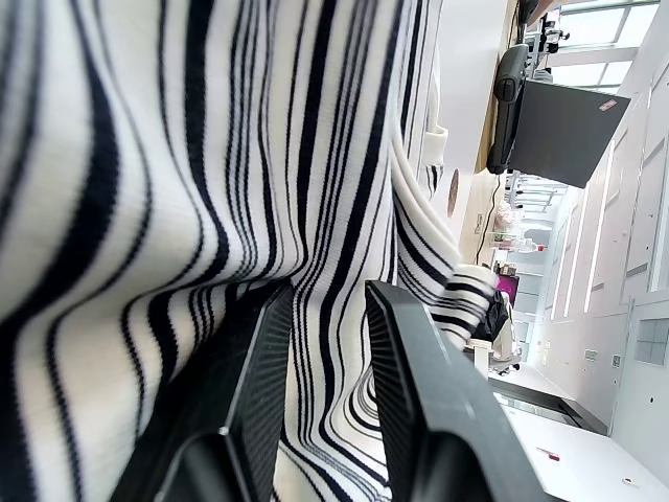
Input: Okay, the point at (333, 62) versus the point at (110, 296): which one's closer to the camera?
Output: The point at (110, 296)
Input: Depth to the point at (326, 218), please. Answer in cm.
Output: 9.6cm
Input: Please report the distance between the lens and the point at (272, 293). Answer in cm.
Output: 8.2cm
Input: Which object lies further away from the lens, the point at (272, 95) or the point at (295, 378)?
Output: The point at (295, 378)
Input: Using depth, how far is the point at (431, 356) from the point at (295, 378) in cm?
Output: 6.6cm
